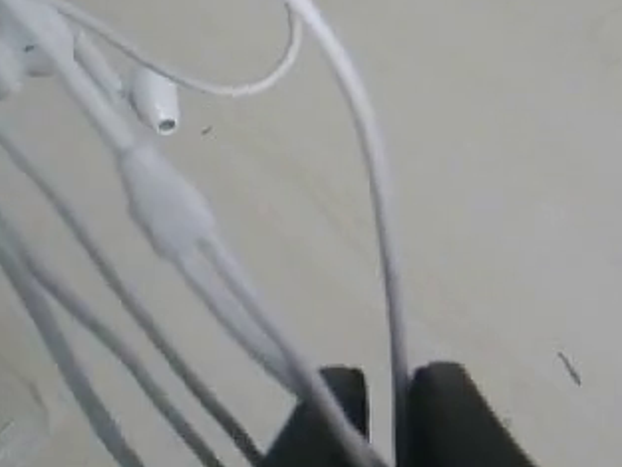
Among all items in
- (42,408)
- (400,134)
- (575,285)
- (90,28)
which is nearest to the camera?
(575,285)

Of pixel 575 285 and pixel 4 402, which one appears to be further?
pixel 4 402

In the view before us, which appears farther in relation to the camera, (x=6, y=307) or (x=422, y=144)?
(x=6, y=307)

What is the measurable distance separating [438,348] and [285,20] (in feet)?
0.571

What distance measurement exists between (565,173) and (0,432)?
291mm

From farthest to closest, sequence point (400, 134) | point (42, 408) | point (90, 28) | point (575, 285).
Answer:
point (90, 28)
point (42, 408)
point (400, 134)
point (575, 285)

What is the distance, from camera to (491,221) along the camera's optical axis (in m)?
0.409

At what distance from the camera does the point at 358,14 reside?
0.451 metres

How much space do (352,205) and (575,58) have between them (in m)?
0.116

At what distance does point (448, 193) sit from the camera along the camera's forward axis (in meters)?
0.419

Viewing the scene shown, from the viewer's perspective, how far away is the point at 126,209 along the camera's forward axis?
18.77 inches

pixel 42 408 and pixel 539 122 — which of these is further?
pixel 42 408

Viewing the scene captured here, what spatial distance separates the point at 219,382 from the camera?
445 millimetres

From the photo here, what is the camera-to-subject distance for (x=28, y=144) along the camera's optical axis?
51.2 cm

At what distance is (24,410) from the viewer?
483 millimetres

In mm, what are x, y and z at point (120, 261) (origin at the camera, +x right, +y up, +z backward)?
(-91, -13, -478)

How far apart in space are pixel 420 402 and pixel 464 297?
30.6 centimetres

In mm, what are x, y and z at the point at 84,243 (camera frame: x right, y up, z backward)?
(-109, -4, -485)

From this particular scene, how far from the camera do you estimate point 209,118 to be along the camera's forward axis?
473mm

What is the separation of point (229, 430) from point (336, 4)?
7.88 inches

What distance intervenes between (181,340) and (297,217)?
78mm

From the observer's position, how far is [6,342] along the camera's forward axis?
49.4cm

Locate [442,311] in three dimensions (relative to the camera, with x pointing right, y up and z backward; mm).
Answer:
(55, -32, -410)
